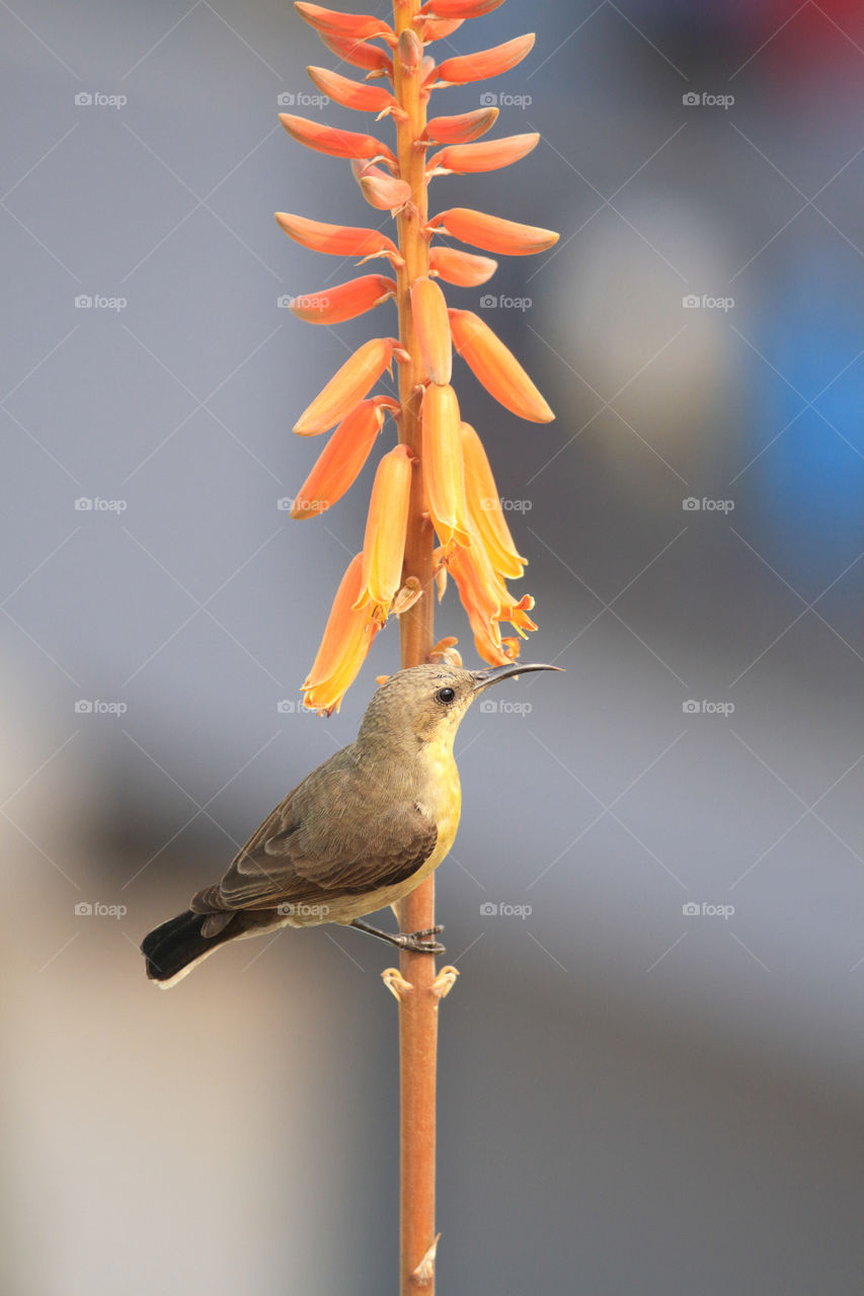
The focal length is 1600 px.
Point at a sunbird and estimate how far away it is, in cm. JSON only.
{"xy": [344, 827], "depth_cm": 29.8}
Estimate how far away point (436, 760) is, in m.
0.297
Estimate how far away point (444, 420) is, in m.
0.285
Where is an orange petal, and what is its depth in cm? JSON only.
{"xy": [386, 532], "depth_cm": 28.9}
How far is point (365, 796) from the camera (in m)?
0.298
